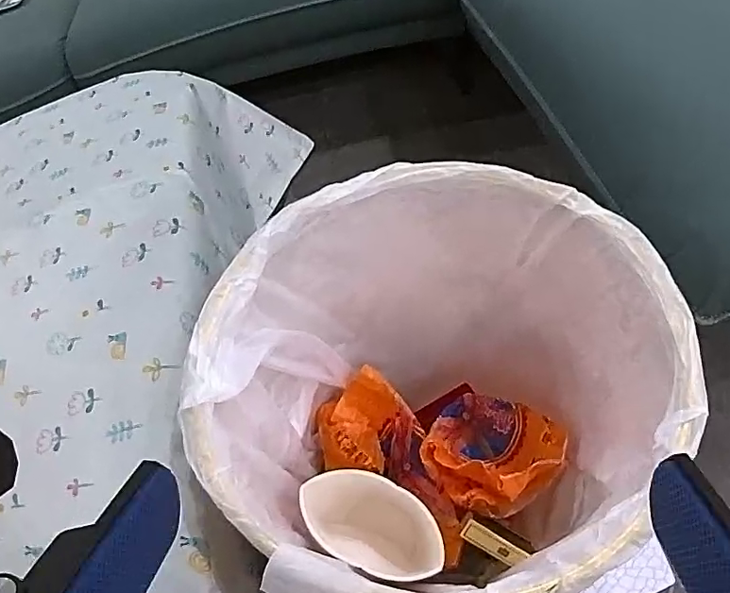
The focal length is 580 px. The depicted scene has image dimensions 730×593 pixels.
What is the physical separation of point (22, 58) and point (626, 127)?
3.081ft

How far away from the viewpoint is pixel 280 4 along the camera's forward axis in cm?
85.7

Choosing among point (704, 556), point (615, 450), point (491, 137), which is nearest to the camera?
point (704, 556)

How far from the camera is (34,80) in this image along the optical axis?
83.7 cm

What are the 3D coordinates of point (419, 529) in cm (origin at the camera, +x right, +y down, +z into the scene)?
(2.7, 12.2, 29.0)

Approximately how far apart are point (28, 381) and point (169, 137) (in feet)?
0.737

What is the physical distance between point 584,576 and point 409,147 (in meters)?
0.958

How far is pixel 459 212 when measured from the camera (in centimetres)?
34.9

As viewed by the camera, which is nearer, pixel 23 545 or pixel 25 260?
pixel 23 545

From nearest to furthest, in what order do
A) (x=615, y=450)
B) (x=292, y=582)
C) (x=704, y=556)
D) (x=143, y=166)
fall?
1. (x=704, y=556)
2. (x=292, y=582)
3. (x=615, y=450)
4. (x=143, y=166)

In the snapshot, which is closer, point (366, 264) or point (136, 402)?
point (136, 402)

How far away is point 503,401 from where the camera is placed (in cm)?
40.3

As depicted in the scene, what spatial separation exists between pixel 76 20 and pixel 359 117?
587mm

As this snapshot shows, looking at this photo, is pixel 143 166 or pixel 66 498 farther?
pixel 143 166

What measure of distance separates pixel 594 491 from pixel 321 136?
947 millimetres

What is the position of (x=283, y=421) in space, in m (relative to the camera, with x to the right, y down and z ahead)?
(-0.048, 0.073, 0.337)

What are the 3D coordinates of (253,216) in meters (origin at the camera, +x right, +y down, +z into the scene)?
(-0.109, -0.077, 0.561)

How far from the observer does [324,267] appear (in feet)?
1.148

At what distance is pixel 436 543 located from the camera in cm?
28.4

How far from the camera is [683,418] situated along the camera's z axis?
0.222 metres

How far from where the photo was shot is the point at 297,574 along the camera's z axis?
0.204 m

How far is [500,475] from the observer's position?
350 millimetres

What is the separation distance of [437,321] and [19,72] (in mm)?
867
